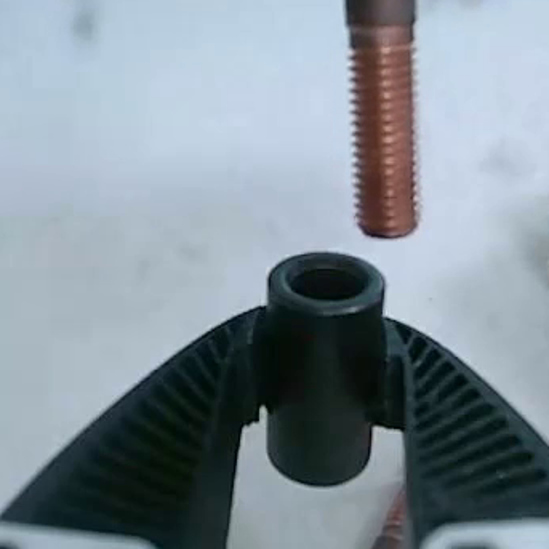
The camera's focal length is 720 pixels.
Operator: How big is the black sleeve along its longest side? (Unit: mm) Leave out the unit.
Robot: 41
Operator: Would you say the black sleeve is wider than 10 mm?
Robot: Yep.
